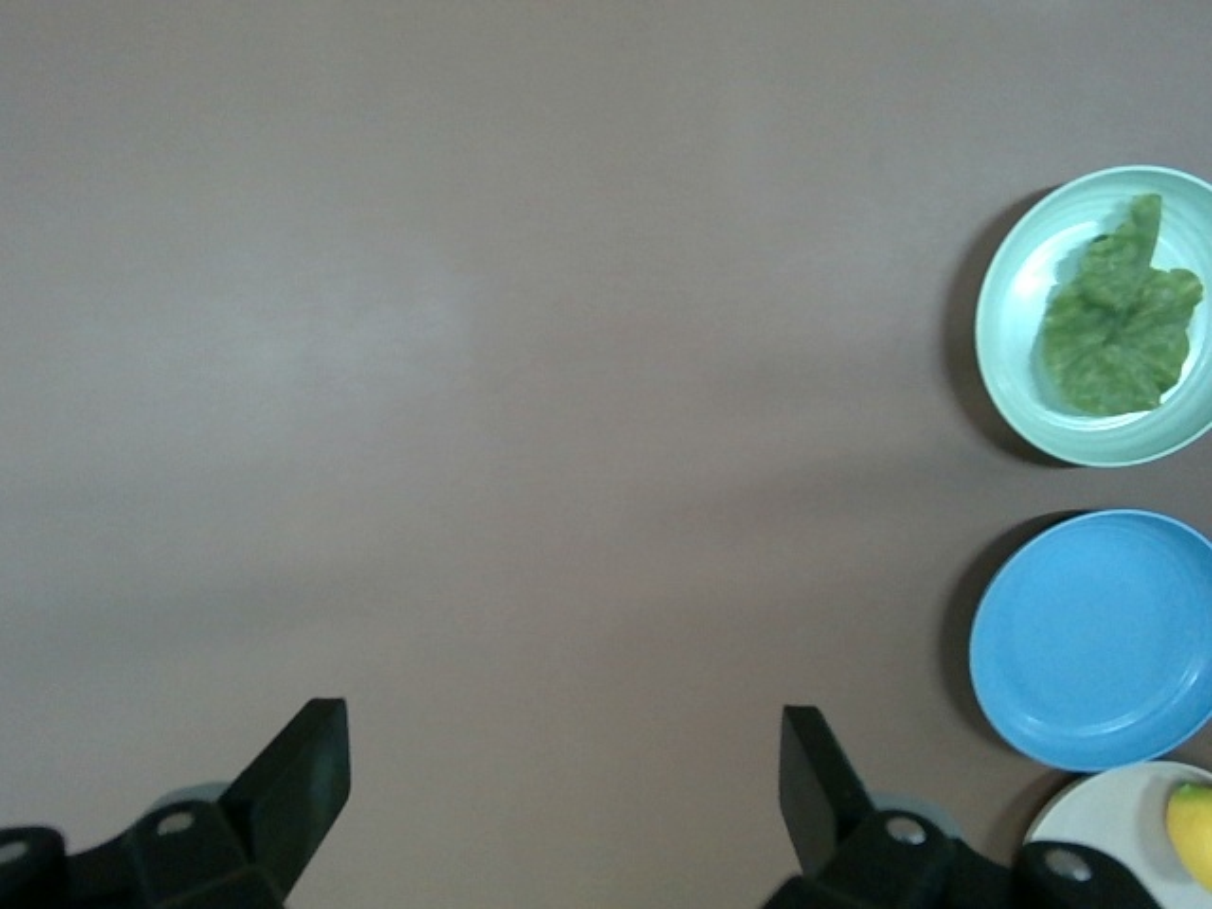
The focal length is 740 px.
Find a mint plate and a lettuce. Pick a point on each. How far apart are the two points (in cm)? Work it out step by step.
Mint plate: at (1010, 313), depth ≈ 50.2 cm
Lettuce: at (1120, 320), depth ≈ 49.5 cm
Difference across the image ≈ 7.1 cm
Depth difference = 50.2 − 49.5 = 0.7 cm
Distance = √(difference across the image² + depth difference²) = √(7.1² + 0.7²) = 7.1 cm
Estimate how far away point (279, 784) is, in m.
0.121
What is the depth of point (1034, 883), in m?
0.093
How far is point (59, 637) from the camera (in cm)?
53.6
